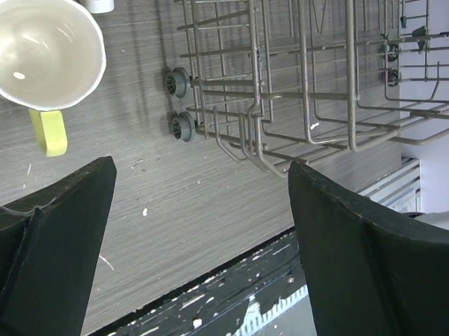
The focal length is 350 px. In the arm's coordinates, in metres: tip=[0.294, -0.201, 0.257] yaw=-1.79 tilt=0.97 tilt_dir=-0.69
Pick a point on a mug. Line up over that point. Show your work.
Mug: pixel (40, 49)
Where the gripper would land: (69, 130)
Error right in the image: about -0.029 m
Error up in the image: about 0.076 m
Image right, in the arm's axes = (cos(yaw), sin(yaw)) = (cos(-1.79), sin(-1.79)) = (-0.217, -0.976)
Image up, in the arm's axes = (-sin(yaw), cos(yaw)) = (0.976, -0.217)
Move = error right * image right + error up * image up = -0.029 * (-0.217, -0.976) + 0.076 * (0.976, -0.217) = (0.080, 0.012) m
New position = tip + move = (0.294, -0.201) + (0.080, 0.012) = (0.374, -0.189) m
Length of the move = sqrt(0.080^2 + 0.012^2) = 0.081 m
Lined up already (within 0.02 m)? 0.081 >= 0.02, so no
